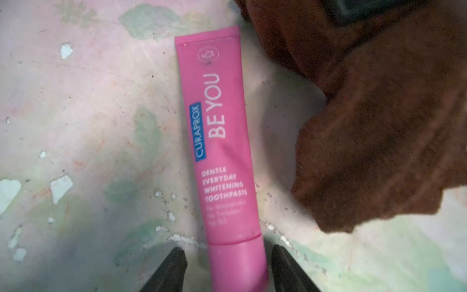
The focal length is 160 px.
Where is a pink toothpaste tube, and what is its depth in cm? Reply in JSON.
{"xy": [208, 52], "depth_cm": 10.5}
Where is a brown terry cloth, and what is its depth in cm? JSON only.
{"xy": [381, 150], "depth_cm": 6.1}
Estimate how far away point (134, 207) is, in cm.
10.0
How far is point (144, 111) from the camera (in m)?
0.110
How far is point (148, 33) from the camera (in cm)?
12.0
